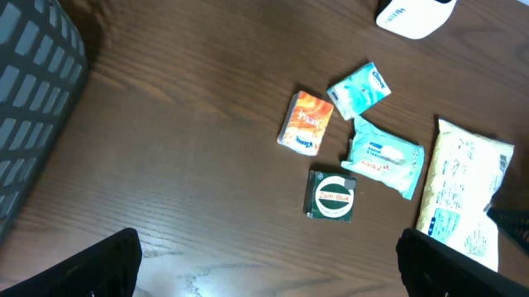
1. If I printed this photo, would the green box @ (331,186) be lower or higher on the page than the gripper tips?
higher
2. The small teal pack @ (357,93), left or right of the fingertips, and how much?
right by 124 mm
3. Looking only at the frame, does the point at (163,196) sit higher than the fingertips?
yes
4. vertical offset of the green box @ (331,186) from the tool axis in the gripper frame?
down by 132 mm
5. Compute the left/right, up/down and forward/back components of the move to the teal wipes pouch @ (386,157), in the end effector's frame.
right by 165 mm; down by 102 mm; forward by 257 mm
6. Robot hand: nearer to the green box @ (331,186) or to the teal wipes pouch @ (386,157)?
the green box
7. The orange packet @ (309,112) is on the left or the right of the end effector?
right
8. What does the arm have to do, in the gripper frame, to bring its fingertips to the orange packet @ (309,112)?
right by 56 mm; down by 40 mm; forward by 266 mm
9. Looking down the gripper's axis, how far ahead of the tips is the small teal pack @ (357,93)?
293 mm
